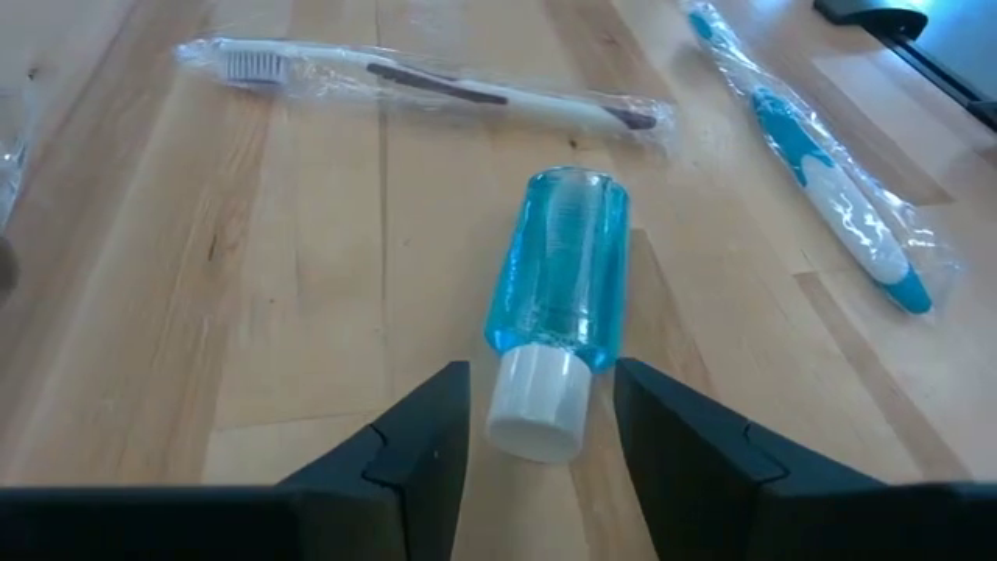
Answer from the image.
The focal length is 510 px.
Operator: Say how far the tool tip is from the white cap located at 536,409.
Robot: 0.8cm
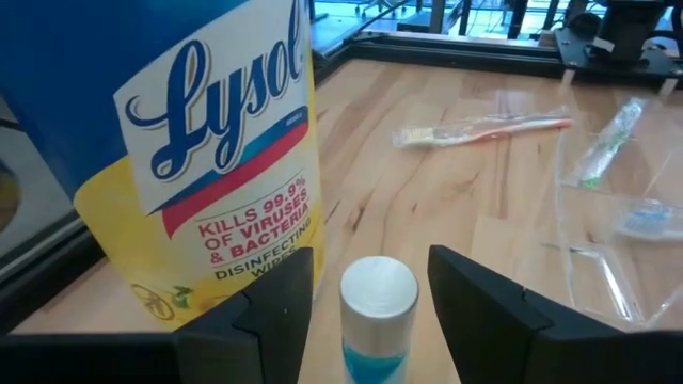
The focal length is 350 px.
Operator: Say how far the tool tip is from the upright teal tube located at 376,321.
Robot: 2.4cm
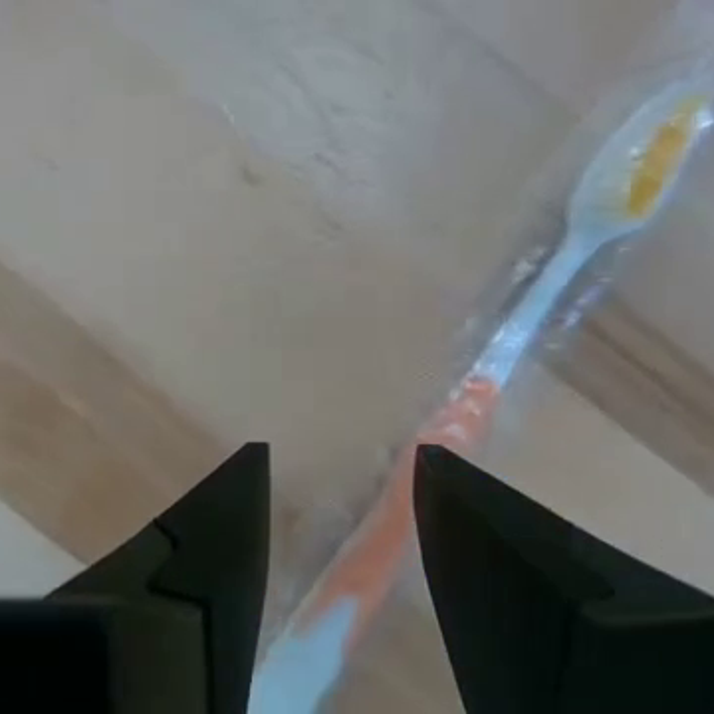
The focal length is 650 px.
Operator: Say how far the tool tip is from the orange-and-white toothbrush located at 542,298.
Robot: 5.6cm
